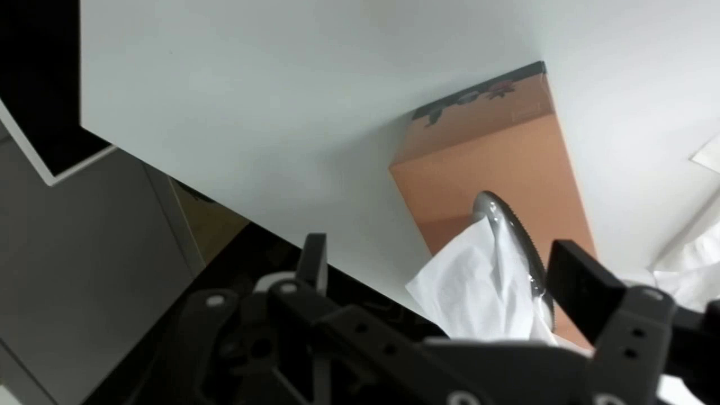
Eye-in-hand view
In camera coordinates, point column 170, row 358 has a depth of 8.7cm.
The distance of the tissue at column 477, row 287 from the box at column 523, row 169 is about 8.2cm.
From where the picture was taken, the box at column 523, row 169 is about 26.6cm away.
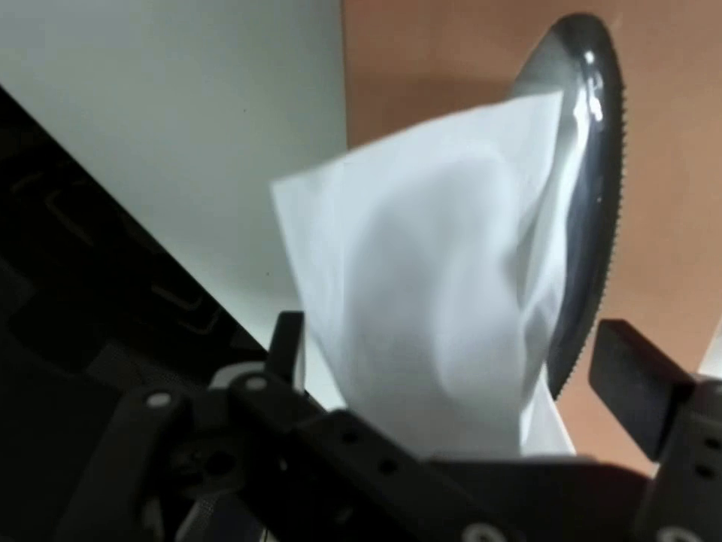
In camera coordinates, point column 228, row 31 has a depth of 27.2cm.
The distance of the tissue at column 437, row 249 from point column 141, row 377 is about 45.3cm.
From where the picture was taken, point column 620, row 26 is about 12.5cm away.
